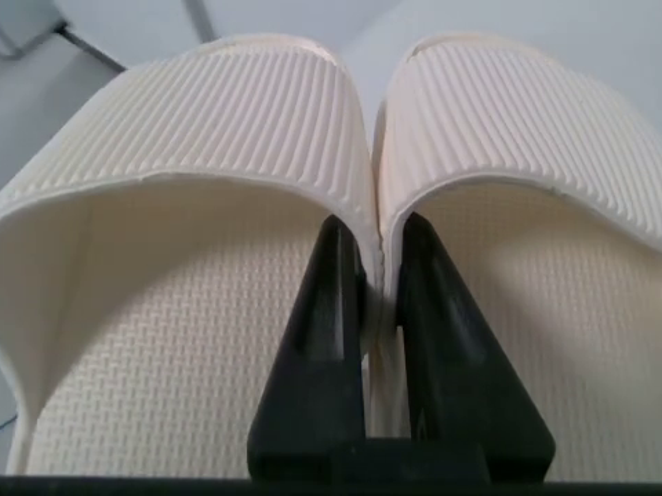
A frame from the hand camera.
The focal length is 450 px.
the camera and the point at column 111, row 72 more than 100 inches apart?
no

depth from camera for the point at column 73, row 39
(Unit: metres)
1.78 metres

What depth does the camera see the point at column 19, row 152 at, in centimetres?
161 centimetres

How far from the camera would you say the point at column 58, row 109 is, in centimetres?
165 centimetres

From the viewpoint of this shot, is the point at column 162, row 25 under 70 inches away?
yes

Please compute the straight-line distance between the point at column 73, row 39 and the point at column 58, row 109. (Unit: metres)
0.34 metres

